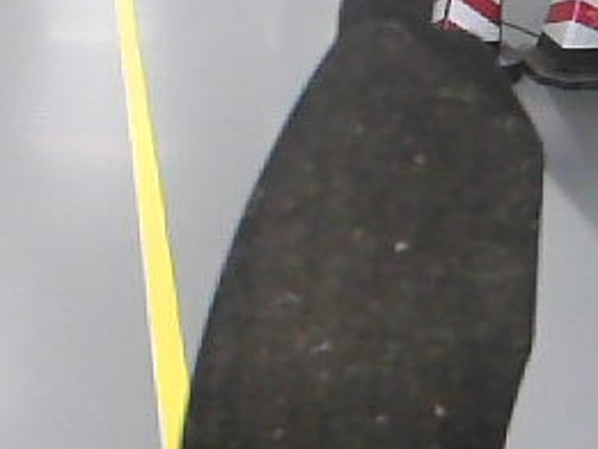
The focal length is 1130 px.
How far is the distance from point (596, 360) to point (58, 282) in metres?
1.019

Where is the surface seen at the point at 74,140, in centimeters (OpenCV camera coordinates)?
(-54.3, -20.1, 275.7)

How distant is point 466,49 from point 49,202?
235.2 centimetres

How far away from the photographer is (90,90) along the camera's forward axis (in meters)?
3.071

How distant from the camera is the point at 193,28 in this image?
3.608 m

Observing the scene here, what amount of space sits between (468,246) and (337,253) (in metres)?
0.020

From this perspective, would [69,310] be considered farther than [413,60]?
Yes

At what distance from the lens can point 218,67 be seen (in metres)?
3.285

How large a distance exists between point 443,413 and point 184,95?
2962mm

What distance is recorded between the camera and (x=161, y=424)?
1.749 meters

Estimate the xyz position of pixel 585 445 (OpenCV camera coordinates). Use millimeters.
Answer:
(471, 364, 1820)

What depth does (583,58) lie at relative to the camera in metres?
3.457

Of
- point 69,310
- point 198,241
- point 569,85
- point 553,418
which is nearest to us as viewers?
point 553,418

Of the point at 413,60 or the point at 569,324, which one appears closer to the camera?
the point at 413,60

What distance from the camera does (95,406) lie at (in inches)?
70.98

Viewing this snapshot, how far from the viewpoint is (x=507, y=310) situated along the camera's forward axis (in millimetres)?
164

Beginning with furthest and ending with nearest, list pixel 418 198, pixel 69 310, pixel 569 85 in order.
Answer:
1. pixel 569 85
2. pixel 69 310
3. pixel 418 198

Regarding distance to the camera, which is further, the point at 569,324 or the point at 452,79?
the point at 569,324

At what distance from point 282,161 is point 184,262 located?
6.845 feet

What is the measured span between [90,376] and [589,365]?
89.4 cm

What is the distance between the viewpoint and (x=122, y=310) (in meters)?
2.063

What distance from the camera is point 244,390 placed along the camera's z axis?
15.9cm

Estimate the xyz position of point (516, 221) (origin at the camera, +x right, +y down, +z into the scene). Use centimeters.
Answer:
(3.2, 0.0, 16.6)
